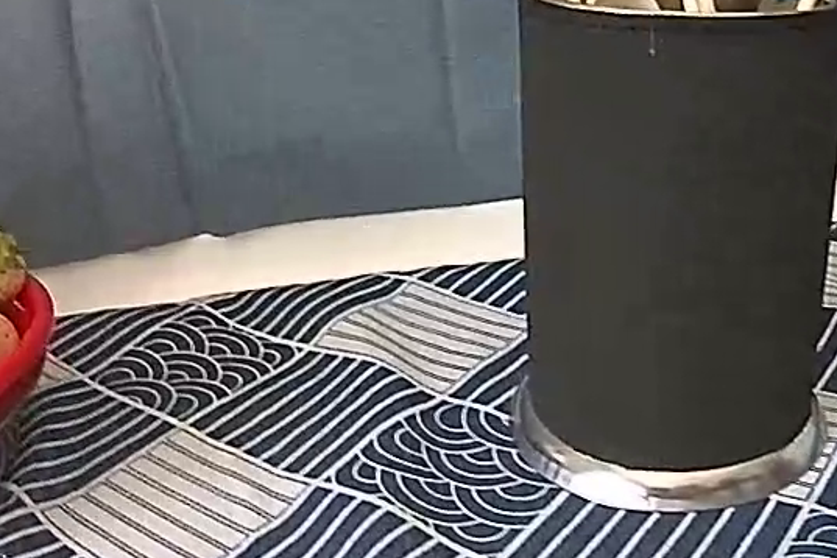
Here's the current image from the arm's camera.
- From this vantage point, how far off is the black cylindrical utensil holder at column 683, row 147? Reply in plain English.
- The black cylindrical utensil holder at column 683, row 147 appears at a camera distance of 268 millimetres.
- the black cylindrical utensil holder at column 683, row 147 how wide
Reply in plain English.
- Side to side, the width of the black cylindrical utensil holder at column 683, row 147 is about 99 millimetres.
